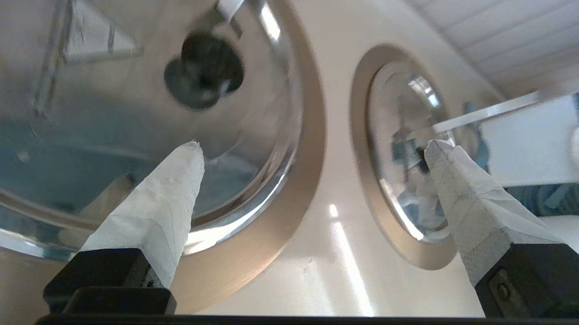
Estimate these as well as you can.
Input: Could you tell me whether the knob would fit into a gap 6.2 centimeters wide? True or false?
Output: True
